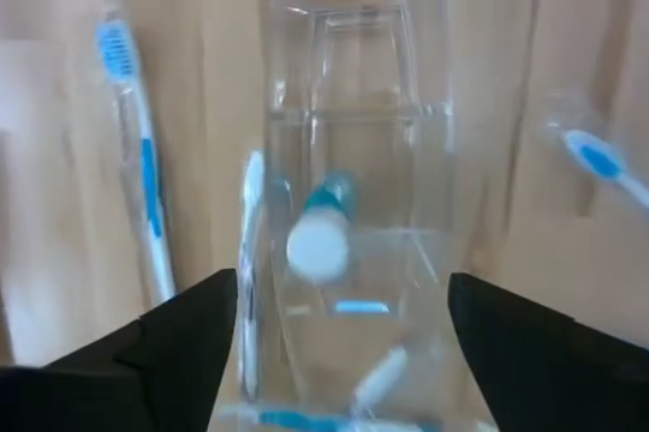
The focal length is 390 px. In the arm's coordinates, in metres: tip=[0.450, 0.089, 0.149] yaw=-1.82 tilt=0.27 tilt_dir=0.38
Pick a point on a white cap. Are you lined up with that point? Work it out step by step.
White cap: at (317, 244)
Where the gripper would land: (360, 225)
Error right in the picture ≈ -0.012 m
Error up in the picture ≈ 0.006 m (measured in the arm's xy plane; from this camera angle, the point appears below the landing spot)
Picture right, in the arm's axes = (cos(yaw), sin(yaw)) = (cos(-1.82), sin(-1.82)) = (-0.247, -0.969)
Picture up, in the arm's axes = (-sin(yaw), cos(yaw)) = (0.969, -0.247)
Move = error right · picture right + error up · picture up = -0.012 · (-0.247, -0.969) + 0.006 · (0.969, -0.247) = (0.009, 0.010) m
Target = tip + move = (0.450, 0.089) + (0.009, 0.010) = (0.459, 0.099) m
Length of the move = √(0.009² + 0.010²) = 0.013 m
Lined up (within 0.02 m)? 0.013 < 0.02, so yes
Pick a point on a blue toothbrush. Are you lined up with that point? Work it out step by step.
Blue toothbrush: at (591, 150)
Where the gripper would land: (360, 225)
Error right in the picture ≈ 0.118 m
Error up in the picture ≈ 0.041 m
Picture right, in the arm's axes = (cos(yaw), sin(yaw)) = (cos(-1.82), sin(-1.82)) = (-0.247, -0.969)
Picture up, in the arm's axes = (-sin(yaw), cos(yaw)) = (0.969, -0.247)
Move = error right · picture right + error up · picture up = 0.118 · (-0.247, -0.969) + 0.041 · (0.969, -0.247) = (0.011, -0.124) m
Target = tip + move = (0.450, 0.089) + (0.011, -0.124) = (0.461, -0.035) m
Length of the move = √(0.011² + (-0.124)²) = 0.124 m
Lined up (within 0.02 m)? 0.124 ≥ 0.02, so no
